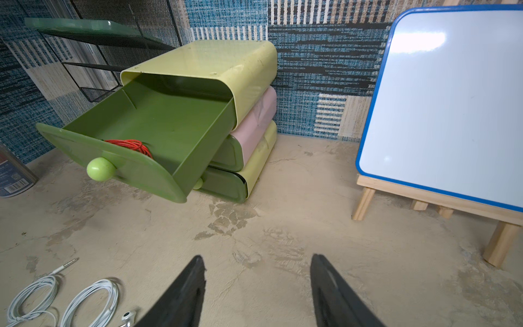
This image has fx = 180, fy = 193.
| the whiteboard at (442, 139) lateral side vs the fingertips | right |
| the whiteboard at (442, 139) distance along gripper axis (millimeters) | 174 |
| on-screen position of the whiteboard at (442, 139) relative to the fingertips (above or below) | above |
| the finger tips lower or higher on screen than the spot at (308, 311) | higher |
